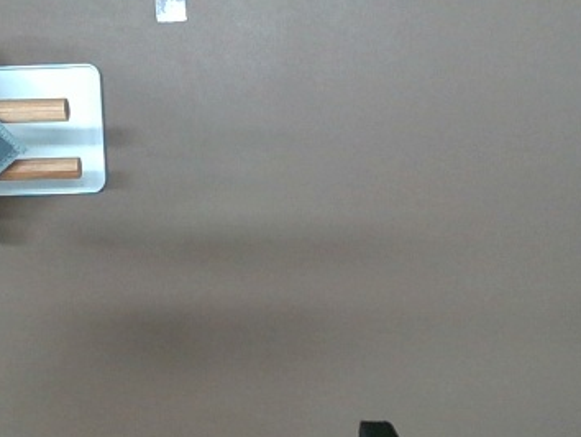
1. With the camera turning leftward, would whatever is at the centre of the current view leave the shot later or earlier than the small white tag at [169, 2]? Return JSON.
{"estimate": "earlier"}
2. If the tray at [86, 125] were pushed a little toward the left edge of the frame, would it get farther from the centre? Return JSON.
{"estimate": "yes"}
